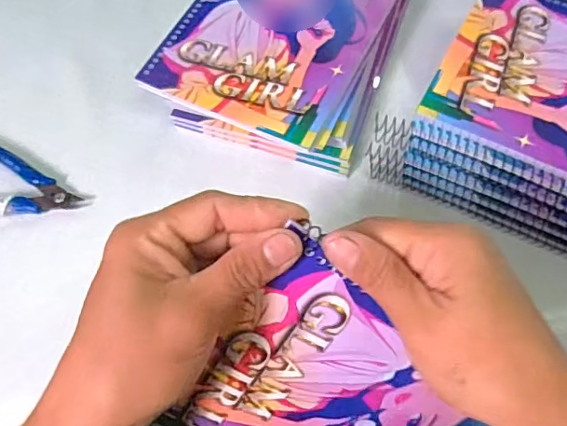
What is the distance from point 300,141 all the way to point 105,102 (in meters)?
0.20

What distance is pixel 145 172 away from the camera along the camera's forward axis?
0.42 metres

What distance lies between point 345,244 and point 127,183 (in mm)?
245

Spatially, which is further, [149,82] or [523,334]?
[149,82]

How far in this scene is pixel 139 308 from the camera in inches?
8.27

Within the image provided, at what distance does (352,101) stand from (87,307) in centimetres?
25.5

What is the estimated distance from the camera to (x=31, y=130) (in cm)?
44.0

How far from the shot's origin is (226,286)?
0.712 feet

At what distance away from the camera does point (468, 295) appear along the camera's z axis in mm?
200

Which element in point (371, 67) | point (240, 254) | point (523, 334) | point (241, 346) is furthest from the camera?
point (371, 67)

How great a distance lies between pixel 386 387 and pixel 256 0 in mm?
313

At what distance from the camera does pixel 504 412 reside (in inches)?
7.76

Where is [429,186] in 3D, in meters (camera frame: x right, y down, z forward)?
(0.107, -0.019, 0.384)

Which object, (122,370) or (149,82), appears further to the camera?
(149,82)

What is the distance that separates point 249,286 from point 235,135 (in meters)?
0.22

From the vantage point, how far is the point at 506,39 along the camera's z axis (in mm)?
377

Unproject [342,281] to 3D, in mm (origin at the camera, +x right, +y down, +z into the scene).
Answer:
(26, 31, 237)

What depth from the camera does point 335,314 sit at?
247 millimetres

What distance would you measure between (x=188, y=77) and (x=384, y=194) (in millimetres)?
173

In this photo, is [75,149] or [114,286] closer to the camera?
[114,286]

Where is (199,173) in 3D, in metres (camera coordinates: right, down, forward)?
(-0.066, -0.031, 0.417)

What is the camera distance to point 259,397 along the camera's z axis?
10.80 inches

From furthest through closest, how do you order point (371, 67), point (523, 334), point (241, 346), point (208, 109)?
point (371, 67) → point (208, 109) → point (241, 346) → point (523, 334)
